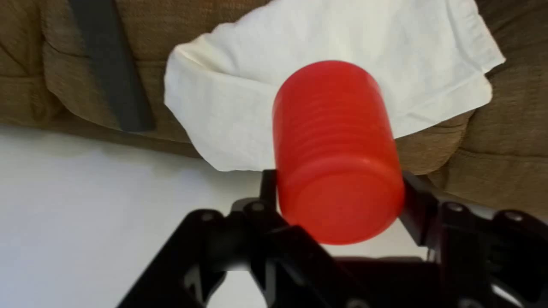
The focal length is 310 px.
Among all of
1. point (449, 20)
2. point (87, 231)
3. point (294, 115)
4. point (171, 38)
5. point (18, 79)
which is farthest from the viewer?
point (87, 231)

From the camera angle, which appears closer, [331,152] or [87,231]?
[331,152]

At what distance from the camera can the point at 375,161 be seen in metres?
0.132

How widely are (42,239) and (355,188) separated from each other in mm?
477

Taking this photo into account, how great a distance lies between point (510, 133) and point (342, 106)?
36.0 centimetres

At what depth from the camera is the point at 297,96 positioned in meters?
0.165

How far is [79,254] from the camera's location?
424mm

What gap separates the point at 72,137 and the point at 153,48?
28.8 centimetres

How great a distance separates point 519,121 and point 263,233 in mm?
428

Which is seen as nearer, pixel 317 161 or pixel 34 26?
pixel 317 161

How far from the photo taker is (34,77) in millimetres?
405

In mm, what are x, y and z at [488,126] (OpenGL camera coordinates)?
(270, 37, -400)

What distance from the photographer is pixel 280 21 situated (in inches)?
13.13

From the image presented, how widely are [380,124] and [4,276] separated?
50.0 centimetres

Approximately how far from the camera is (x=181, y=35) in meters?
0.362

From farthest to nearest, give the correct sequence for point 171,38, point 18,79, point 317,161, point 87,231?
point 87,231 → point 18,79 → point 171,38 → point 317,161

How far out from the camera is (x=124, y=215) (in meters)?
0.459

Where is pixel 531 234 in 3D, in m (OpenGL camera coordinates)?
(0.085, -0.026, -0.105)

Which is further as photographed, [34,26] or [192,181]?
[192,181]

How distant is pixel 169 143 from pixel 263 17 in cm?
29.5

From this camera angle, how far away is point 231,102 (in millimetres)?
342

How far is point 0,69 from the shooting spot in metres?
0.388

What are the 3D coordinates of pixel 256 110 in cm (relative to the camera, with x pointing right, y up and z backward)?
(-2.1, 4.9, -34.1)
